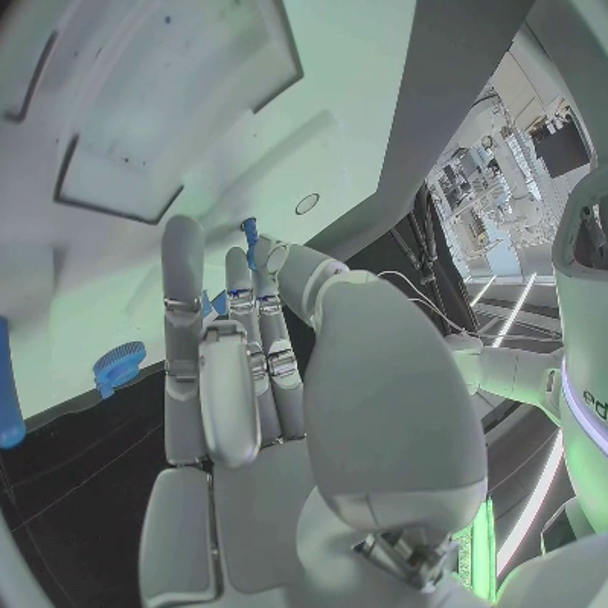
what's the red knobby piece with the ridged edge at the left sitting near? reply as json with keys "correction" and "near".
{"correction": "the ridged piece is blue, not red", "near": "the lower edge of the pale panel"}
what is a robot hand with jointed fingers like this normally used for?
gripping and handling things
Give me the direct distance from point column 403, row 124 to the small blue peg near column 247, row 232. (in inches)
around 5.7 inches
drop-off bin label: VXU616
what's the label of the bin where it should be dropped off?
VXU616
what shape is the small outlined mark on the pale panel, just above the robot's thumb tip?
a small oval
